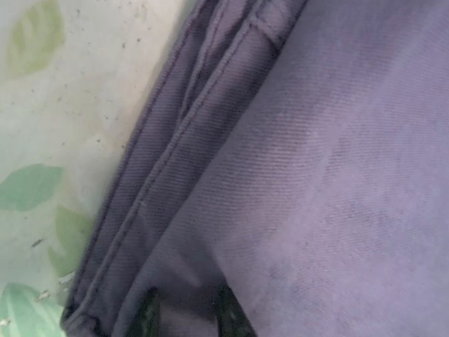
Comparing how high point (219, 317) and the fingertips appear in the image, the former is lower.
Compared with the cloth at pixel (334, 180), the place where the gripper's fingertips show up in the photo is lower.
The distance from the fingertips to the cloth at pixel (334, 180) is 71mm.
